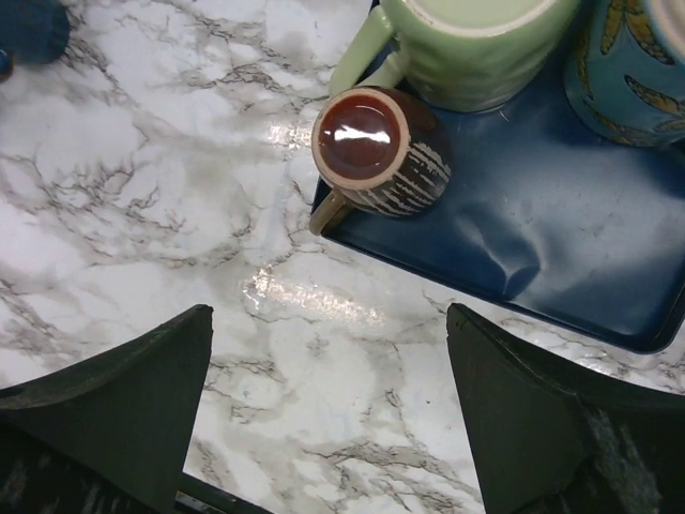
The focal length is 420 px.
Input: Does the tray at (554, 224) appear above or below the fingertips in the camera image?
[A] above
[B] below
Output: [A]
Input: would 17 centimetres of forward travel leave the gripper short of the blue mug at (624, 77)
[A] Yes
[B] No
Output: [B]
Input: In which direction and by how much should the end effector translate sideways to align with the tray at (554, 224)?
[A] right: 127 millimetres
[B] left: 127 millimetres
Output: [A]
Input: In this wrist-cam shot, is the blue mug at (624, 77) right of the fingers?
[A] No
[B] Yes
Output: [B]
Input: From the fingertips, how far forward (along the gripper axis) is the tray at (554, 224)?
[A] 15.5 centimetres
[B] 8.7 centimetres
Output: [B]
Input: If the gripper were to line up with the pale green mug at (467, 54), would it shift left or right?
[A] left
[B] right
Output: [B]
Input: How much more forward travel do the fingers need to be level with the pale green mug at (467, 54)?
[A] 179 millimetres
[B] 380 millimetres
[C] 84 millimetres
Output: [C]
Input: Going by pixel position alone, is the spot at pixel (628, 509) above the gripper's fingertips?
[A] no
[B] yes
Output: [A]
